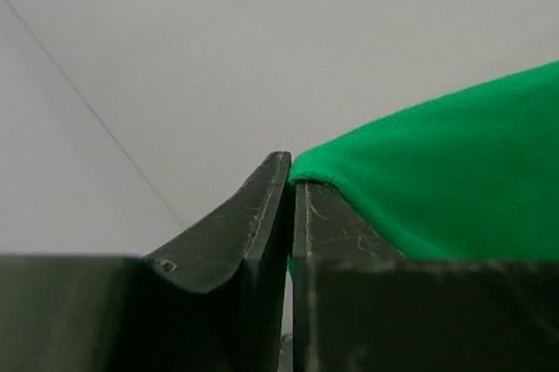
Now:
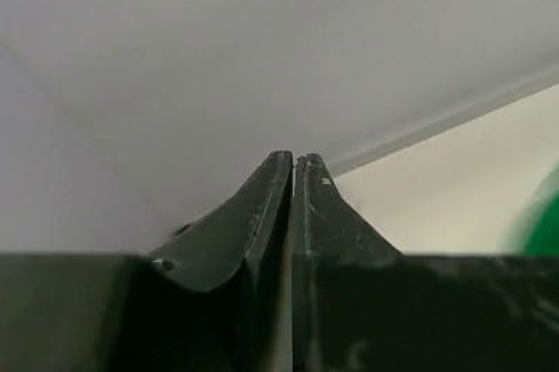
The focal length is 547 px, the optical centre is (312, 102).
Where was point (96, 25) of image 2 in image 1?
[227, 184]
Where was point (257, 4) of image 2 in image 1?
hidden
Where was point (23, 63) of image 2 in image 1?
[179, 212]
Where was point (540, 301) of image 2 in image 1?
on the gripper
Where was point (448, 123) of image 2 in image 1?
hidden
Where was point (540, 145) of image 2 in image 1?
hidden
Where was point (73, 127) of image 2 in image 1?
hidden
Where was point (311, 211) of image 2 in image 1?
on the gripper
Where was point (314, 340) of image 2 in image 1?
on the gripper
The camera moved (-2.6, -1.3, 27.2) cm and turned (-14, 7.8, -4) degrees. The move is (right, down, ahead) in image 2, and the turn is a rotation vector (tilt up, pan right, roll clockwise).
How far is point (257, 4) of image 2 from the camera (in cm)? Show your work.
In image 1: hidden, so can't triangulate
Estimated depth ≈ 59.3 cm
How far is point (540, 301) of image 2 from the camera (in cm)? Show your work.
In image 1: it moves with the camera, so can't triangulate
Estimated depth ≈ 3.2 cm
